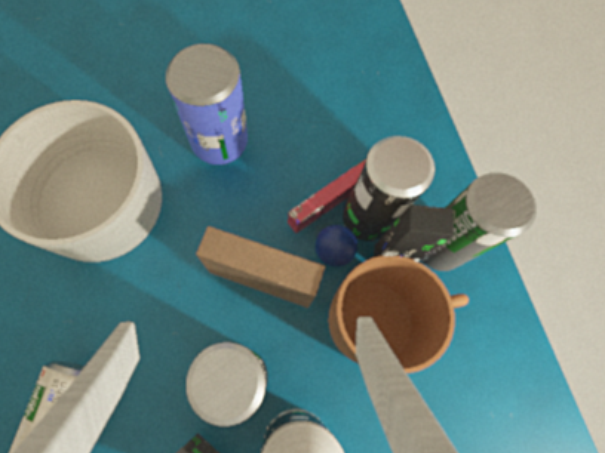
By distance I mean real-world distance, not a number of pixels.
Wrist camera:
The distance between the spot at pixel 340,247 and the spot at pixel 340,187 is 67 mm.
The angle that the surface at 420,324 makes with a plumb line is 4°.
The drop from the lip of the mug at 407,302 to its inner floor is 87 mm.
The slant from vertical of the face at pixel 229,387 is 90°.
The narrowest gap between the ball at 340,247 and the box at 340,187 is 18 mm.
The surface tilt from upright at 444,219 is 89°.
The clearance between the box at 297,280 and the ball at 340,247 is 18 mm.
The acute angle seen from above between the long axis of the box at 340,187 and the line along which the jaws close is 35°.
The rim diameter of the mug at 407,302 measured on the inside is 87 mm.
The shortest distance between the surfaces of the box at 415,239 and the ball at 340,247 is 22 mm.
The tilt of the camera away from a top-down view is 18°.
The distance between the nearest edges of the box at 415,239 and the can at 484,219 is 9 mm.
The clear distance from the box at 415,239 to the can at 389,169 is 5 mm.
